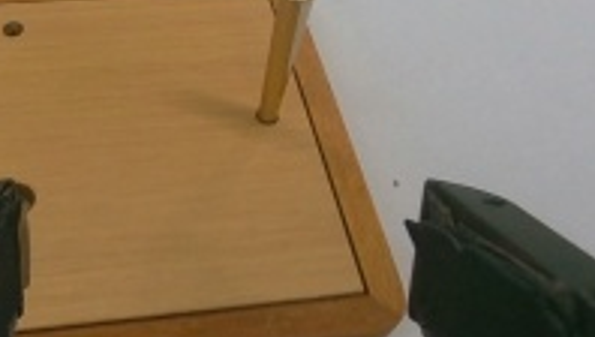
In three-dimensional space, how far apart are pixel (503, 275) and the board seen at (22, 157)?

approx 0.12 m

How far does the board seen at (22, 157) lie from the point of view of this shot?

The camera is 0.15 m from the board seen at (22, 157).

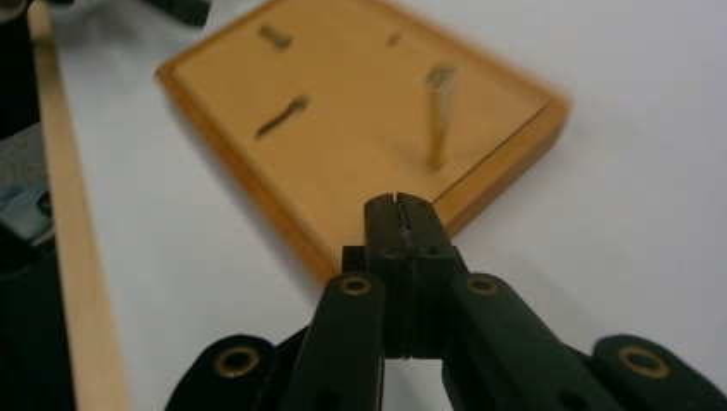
In three-dimensional space, how far apart are pixel (97, 258) and pixel (129, 375)?

approx 0.06 m

How far does pixel (590, 26) lie from the point of view of this shot?

The camera is 0.19 m from pixel (590, 26).

